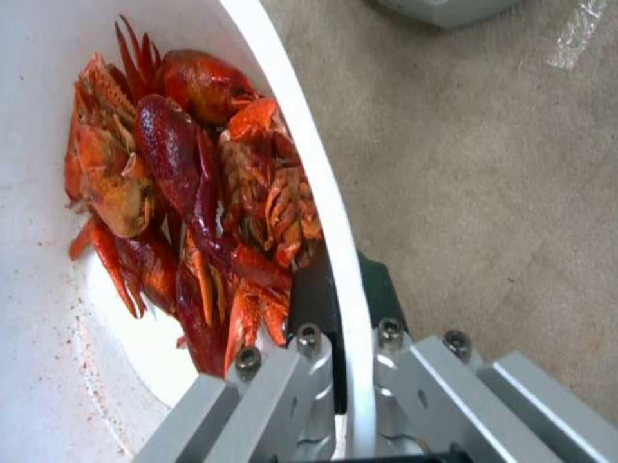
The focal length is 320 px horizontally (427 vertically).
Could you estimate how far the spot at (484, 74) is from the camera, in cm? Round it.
60

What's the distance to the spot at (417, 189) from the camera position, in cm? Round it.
65

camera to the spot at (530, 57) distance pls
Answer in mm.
571

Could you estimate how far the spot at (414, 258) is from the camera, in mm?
667

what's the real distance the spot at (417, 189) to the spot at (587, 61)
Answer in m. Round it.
0.32

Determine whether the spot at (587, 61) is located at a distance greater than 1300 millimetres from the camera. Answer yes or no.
No.

